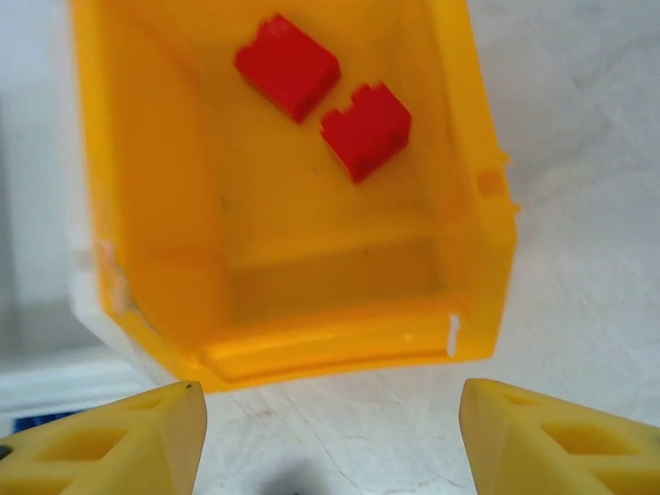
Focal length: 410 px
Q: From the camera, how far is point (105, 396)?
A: 6.7 in.
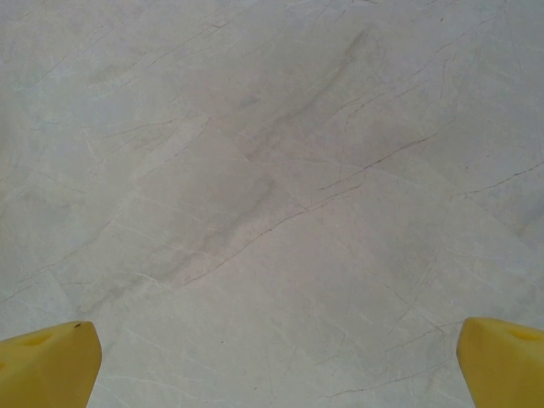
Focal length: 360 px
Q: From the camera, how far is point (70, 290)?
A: 9.3 in.
